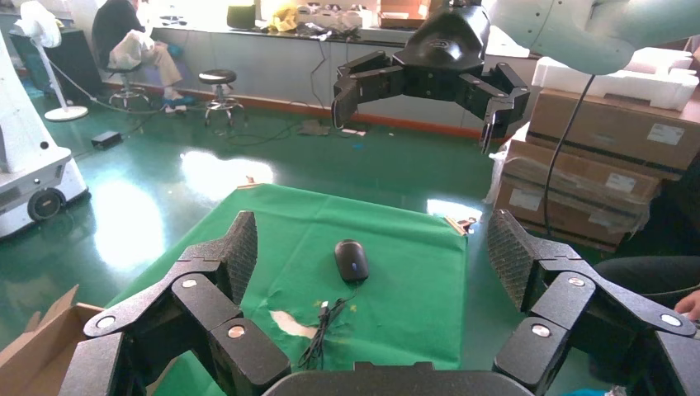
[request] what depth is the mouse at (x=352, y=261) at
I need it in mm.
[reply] 671 mm
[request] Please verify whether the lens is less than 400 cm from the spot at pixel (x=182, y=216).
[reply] yes
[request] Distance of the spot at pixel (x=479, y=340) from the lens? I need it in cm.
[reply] 142.0 cm
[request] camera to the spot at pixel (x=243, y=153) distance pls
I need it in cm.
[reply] 266.0 cm
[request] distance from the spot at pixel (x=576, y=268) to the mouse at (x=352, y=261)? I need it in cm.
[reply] 57.0 cm
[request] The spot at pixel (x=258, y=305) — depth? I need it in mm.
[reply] 608 mm
